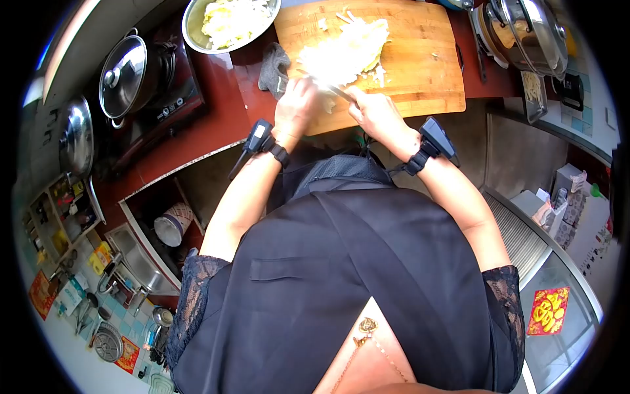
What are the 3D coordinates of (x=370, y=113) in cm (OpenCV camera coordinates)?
(8.9, -14.3, 32.5)

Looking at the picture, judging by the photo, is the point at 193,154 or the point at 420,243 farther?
the point at 193,154

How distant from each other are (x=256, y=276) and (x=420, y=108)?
54.8cm

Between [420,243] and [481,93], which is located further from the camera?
[481,93]

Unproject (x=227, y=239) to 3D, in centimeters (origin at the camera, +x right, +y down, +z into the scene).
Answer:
(-13.7, 6.6, 27.4)

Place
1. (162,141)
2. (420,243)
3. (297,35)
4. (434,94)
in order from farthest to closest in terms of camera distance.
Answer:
(162,141) > (434,94) > (297,35) > (420,243)

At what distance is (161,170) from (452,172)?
2.983 feet

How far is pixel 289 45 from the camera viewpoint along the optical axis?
380 mm

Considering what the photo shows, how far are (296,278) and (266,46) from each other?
1.609 feet

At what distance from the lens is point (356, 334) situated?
0.132 meters

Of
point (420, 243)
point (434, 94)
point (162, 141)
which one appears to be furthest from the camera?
point (162, 141)

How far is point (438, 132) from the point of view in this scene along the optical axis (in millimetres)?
265

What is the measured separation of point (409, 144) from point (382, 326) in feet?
0.892

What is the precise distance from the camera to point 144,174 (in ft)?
1.984

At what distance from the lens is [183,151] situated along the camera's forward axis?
1.952 ft

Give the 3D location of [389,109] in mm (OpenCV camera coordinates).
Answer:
(122, -150, 317)

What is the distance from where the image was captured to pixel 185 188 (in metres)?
1.342

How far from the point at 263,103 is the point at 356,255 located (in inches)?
17.11

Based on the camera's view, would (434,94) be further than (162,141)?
No

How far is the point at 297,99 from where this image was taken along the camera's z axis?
36.4 cm

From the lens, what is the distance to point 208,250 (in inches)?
10.51

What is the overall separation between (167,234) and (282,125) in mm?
1295

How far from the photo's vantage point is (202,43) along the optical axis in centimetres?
34.0
